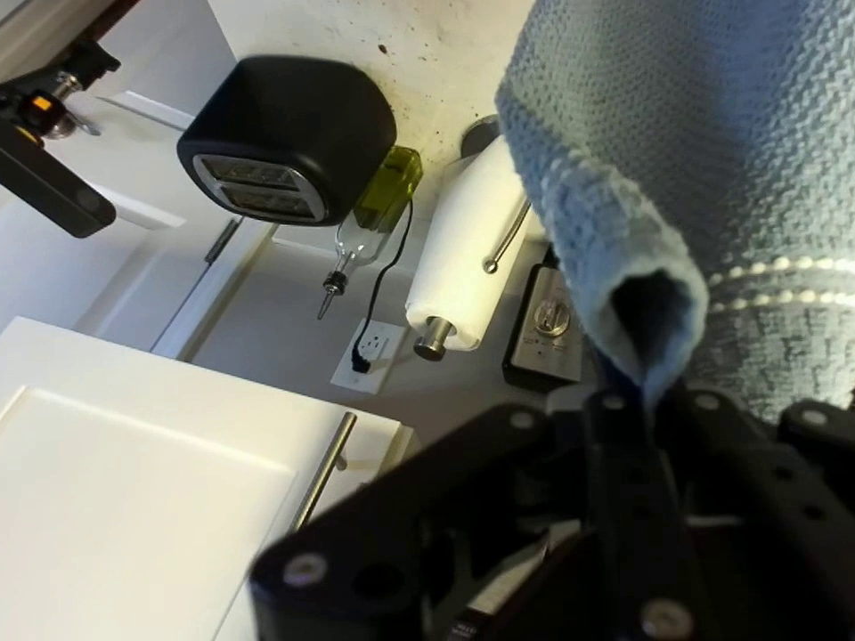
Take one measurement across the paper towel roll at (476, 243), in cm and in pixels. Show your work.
Physical size: about 11.9 cm
Edges: (431, 225), (515, 260)
Size in the image = sqrt((515 - 431)^2 + (260 - 225)^2) = 91 px
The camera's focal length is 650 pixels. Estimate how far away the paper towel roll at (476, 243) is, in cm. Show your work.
Depth = focal length * physical size / size in the image = 650 * 11.9 / 91 = 85.0 cm
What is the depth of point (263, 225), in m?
1.16
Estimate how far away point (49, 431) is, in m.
0.62
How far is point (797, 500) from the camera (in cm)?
9.2
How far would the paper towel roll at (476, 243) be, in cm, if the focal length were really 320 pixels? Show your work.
Depth = focal length * physical size / size in the image = 320 * 11.9 / 91 = 41.8 cm
